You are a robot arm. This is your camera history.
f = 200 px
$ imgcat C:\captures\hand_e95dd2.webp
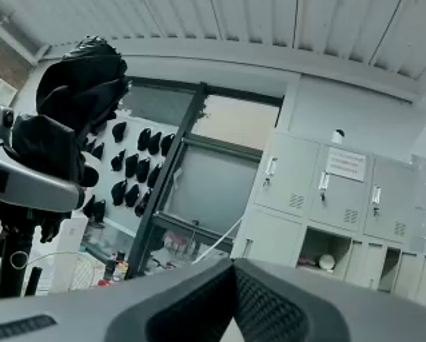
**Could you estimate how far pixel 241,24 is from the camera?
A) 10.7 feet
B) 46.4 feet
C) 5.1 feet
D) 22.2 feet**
C

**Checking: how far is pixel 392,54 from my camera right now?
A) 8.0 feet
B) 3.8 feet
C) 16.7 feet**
B

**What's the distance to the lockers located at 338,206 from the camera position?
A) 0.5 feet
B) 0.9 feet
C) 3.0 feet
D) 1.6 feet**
C

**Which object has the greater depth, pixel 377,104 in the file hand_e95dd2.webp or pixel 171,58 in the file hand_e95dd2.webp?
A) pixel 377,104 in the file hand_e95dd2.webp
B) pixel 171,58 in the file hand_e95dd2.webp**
B

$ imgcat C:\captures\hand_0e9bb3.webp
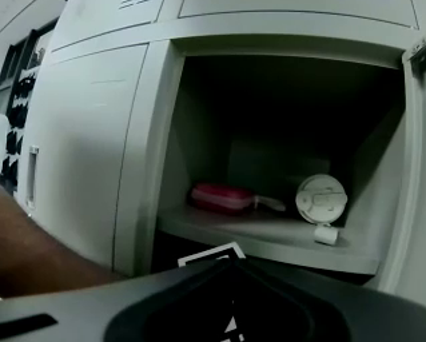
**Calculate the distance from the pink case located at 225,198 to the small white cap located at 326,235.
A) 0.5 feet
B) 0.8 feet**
A

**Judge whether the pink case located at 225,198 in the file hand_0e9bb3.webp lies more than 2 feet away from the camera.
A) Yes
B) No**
B

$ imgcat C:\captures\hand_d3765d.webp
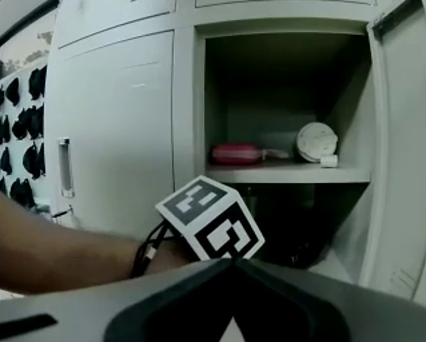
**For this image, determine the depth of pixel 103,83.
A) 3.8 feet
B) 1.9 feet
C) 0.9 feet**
C

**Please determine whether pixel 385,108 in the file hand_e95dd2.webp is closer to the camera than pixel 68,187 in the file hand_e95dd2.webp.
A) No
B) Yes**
A

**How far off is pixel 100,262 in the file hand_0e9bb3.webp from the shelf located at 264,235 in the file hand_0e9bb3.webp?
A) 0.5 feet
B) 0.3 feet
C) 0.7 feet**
C

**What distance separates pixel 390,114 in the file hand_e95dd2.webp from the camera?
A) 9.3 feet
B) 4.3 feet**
B

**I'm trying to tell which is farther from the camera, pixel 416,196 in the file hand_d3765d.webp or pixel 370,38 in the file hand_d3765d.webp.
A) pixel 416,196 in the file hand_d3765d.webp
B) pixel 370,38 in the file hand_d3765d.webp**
B

